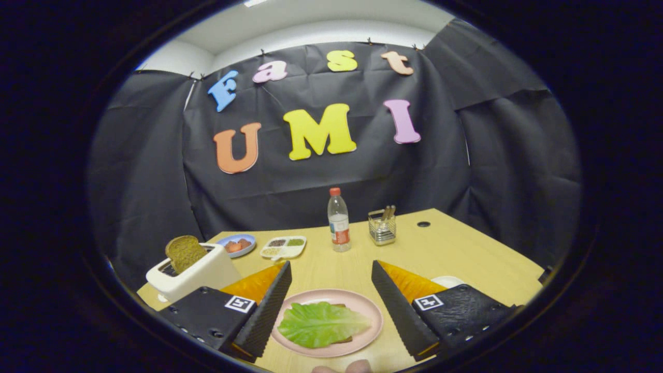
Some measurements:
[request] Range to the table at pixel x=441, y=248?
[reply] 409mm or so.
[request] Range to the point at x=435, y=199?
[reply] 892mm or so.
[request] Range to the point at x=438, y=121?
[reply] 798mm or so.
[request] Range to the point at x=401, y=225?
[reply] 671mm or so.
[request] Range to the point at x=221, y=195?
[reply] 811mm or so.
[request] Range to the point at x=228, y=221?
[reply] 841mm or so.
